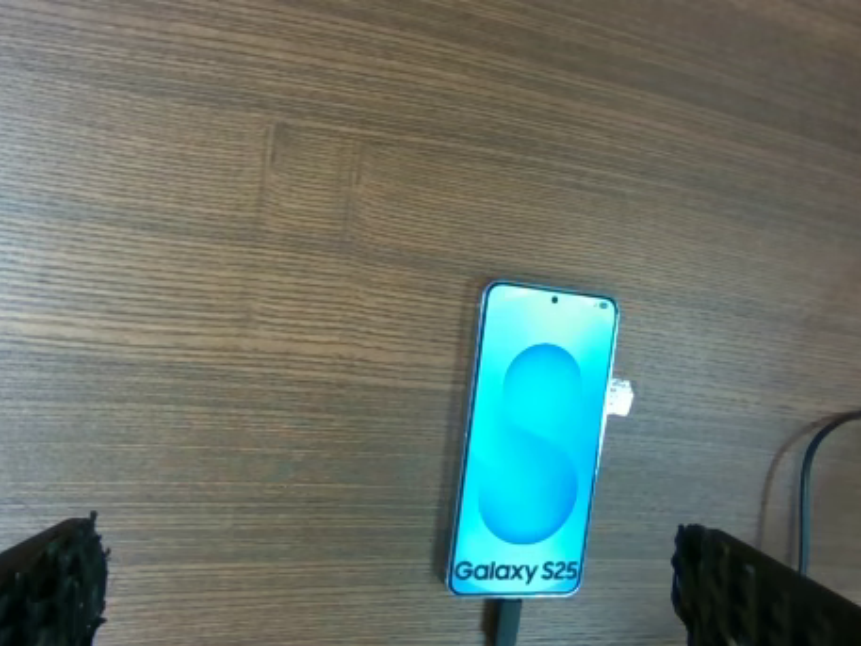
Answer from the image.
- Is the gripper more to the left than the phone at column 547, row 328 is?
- yep
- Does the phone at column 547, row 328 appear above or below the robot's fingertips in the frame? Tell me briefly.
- In the frame, the phone at column 547, row 328 is above the robot's fingertips.
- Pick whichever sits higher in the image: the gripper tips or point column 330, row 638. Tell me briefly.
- The gripper tips are higher in the image.
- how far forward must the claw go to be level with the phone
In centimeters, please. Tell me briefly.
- Around 18.5 centimeters forward.
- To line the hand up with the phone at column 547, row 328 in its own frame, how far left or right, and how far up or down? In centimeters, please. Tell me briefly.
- Move the gripper 6.8 centimeters right and 4.6 centimeters down.
